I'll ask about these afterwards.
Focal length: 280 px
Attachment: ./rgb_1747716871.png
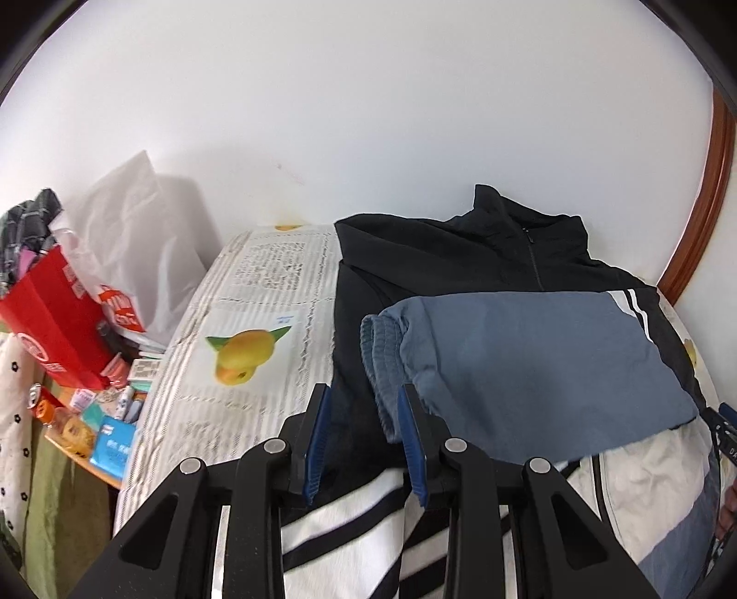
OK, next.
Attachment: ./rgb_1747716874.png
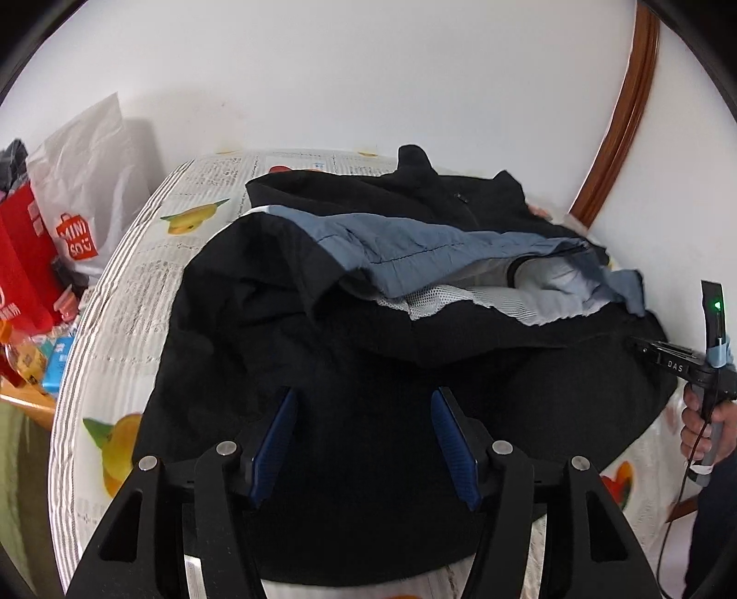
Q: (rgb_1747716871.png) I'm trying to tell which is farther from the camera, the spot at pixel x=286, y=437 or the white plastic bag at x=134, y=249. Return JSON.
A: {"estimate": "white plastic bag at x=134, y=249"}
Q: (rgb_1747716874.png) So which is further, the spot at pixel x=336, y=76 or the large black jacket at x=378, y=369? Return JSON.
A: {"estimate": "spot at pixel x=336, y=76"}
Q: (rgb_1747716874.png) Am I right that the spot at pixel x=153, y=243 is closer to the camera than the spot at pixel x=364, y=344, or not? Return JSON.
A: {"estimate": false}
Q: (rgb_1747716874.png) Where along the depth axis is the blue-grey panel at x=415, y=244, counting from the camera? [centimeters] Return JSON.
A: {"estimate_cm": 16.3}
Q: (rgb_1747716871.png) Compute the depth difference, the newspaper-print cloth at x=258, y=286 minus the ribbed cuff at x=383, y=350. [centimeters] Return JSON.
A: {"estimate_cm": 10.8}
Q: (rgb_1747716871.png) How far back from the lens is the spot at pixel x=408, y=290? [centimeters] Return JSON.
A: {"estimate_cm": 26.0}
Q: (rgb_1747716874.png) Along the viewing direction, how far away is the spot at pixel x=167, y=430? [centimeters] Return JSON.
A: {"estimate_cm": 10.1}
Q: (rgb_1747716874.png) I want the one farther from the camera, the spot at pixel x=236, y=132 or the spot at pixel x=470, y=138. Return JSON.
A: {"estimate": "spot at pixel x=470, y=138"}
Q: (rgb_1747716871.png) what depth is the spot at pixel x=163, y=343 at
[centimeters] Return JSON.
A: {"estimate_cm": 37.6}
